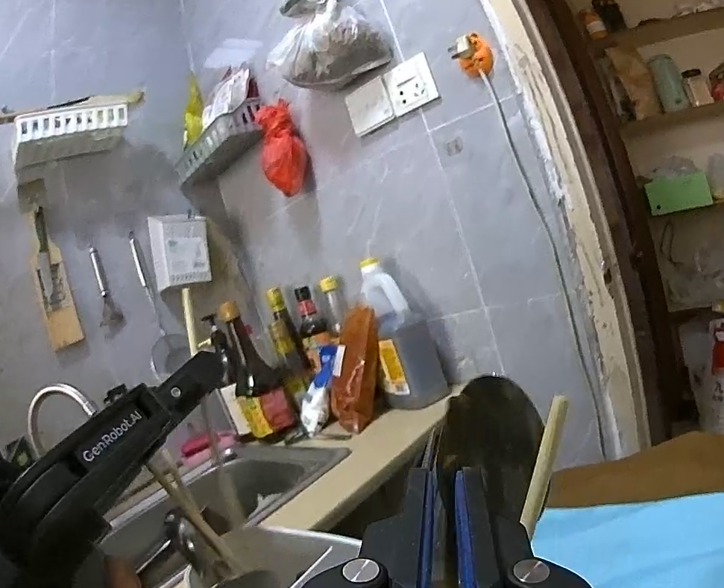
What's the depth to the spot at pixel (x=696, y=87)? 129.3cm
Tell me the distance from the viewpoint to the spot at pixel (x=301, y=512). 48.7cm
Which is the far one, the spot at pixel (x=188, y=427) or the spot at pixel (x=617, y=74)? the spot at pixel (x=617, y=74)
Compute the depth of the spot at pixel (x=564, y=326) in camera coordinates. 62.0cm
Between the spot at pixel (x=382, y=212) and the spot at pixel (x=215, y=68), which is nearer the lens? the spot at pixel (x=382, y=212)
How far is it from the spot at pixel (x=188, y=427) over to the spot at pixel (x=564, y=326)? 75.6cm
